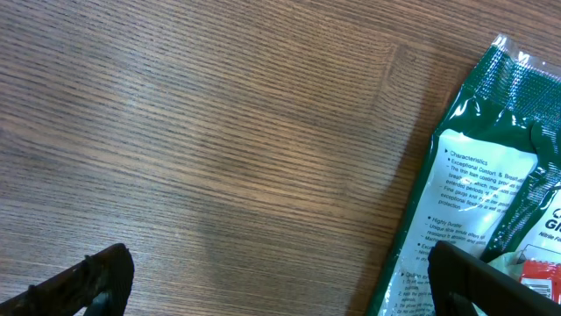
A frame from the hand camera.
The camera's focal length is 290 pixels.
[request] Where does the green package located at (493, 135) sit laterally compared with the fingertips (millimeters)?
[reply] 109 mm to the right.
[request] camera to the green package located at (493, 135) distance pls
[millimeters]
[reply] 144 mm.
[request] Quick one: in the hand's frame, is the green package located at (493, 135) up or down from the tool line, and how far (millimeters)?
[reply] 20 mm up.
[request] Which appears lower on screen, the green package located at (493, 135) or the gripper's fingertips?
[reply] The gripper's fingertips.
